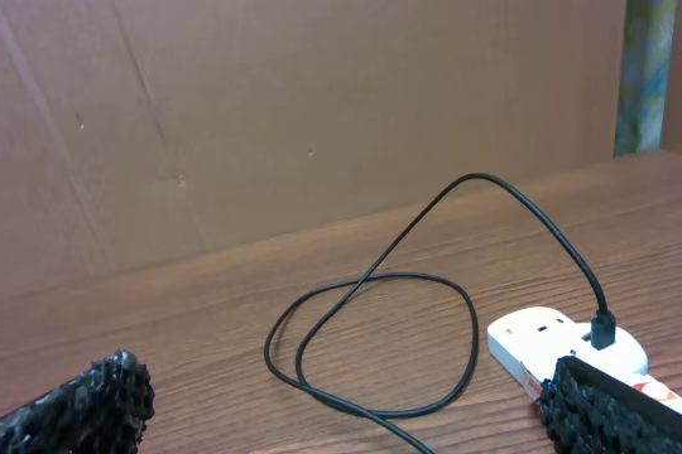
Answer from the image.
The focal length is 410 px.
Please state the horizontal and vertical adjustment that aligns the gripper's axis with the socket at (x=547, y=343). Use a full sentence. The in-plane displacement from the gripper axis to the socket at (x=547, y=343) amounts to 5.6 inches to the right and 5.3 inches down.
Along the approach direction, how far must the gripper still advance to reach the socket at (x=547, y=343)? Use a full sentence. The gripper's remaining advance to be level with the socket at (x=547, y=343) is 6.6 inches.
